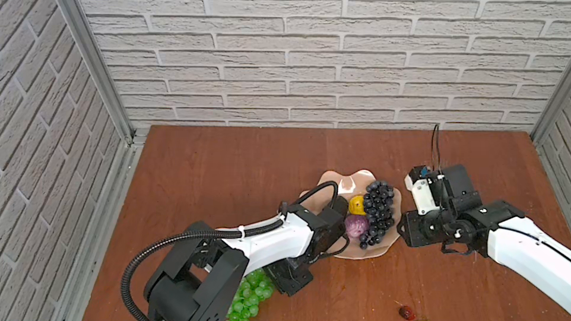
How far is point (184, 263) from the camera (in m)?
0.53
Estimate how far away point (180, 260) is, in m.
0.54
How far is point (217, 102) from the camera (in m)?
1.21
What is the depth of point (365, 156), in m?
1.21
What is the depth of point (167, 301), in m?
0.52
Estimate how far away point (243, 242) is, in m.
0.56
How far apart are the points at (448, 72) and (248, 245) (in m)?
0.81
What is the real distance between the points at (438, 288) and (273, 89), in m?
0.66
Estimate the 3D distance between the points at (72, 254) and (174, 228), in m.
0.24
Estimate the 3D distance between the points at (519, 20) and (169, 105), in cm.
93.2
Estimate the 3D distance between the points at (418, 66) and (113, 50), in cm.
77.4
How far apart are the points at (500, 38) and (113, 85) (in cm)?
100.2
